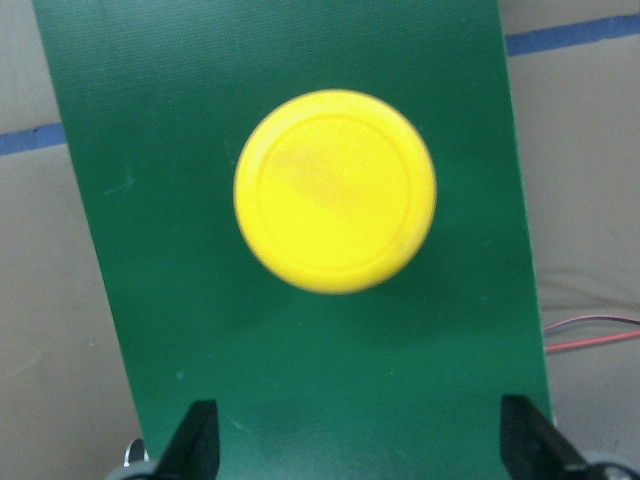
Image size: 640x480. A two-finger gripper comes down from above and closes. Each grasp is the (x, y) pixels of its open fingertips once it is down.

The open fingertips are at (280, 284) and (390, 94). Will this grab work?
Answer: Yes

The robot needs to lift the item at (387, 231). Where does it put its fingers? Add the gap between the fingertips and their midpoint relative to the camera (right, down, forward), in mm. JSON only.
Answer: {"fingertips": [[239, 264], [429, 115]], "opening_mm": 77, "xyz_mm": [3, -16, 150]}

